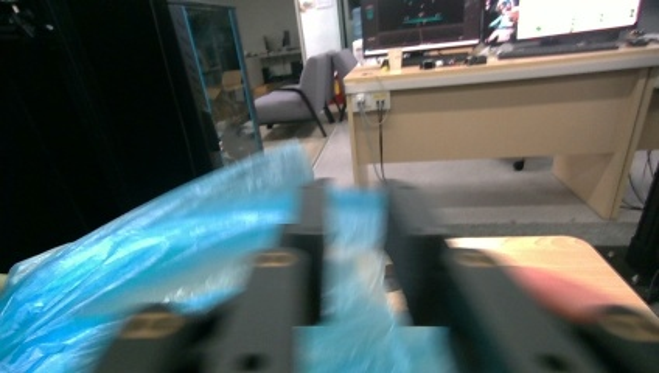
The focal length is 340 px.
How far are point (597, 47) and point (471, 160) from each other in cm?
104.0

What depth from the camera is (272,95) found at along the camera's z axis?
10.701 ft

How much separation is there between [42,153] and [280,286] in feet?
4.855

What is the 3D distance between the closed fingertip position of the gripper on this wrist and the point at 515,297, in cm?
6.0

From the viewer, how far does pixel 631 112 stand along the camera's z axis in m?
1.382

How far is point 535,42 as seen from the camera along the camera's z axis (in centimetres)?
167.1

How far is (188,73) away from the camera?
52.91 inches

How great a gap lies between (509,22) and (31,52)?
202.1 cm

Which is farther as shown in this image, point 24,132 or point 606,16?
point 606,16

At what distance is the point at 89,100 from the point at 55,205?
403 mm

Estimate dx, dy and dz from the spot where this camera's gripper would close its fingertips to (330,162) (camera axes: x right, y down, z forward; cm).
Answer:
(0.7, -19.8, 259.8)

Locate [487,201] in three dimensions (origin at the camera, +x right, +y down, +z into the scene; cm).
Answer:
(87.8, 8.3, 186.1)

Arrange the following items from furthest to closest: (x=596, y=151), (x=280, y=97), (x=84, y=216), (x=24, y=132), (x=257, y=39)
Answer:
(x=257, y=39) > (x=280, y=97) > (x=596, y=151) > (x=84, y=216) > (x=24, y=132)

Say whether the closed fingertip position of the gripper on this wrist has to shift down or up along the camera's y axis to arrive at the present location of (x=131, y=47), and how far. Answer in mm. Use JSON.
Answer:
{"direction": "up", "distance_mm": 504}

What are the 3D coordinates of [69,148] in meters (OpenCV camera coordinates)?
(-0.963, -0.141, 1.245)

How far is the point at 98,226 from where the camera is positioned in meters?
1.360

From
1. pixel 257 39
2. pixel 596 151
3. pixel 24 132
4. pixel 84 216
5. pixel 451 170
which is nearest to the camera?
pixel 24 132

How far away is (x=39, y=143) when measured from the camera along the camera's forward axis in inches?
45.30

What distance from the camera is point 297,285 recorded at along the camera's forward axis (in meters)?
0.064

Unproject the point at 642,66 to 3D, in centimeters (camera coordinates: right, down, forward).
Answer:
(121.6, -46.5, 130.0)

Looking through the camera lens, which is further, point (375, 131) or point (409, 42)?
point (409, 42)

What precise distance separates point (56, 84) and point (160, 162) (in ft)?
1.415

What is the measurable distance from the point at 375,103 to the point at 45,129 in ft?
4.125

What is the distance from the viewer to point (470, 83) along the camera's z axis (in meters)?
1.410

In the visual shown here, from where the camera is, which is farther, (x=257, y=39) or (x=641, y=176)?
(x=257, y=39)

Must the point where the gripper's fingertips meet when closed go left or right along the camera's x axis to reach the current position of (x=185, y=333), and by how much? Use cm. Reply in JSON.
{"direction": "left", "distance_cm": 3.3}

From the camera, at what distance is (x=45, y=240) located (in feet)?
3.865
